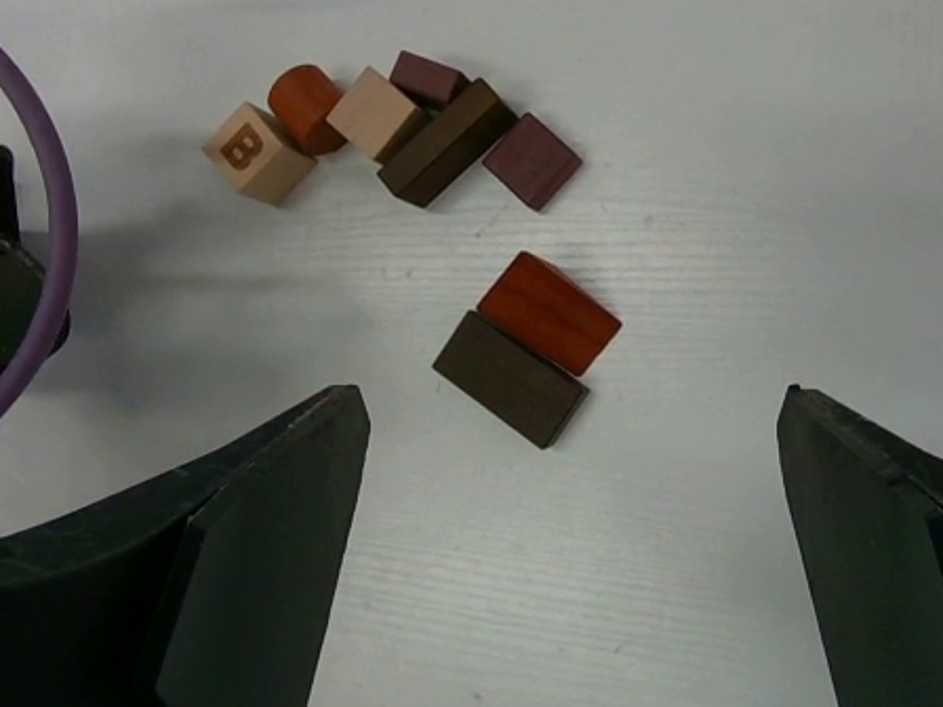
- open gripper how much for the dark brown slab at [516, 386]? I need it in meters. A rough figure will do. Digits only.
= 0.03
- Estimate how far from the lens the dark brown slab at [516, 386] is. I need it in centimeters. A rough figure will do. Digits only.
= 34
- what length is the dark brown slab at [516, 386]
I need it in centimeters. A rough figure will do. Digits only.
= 6
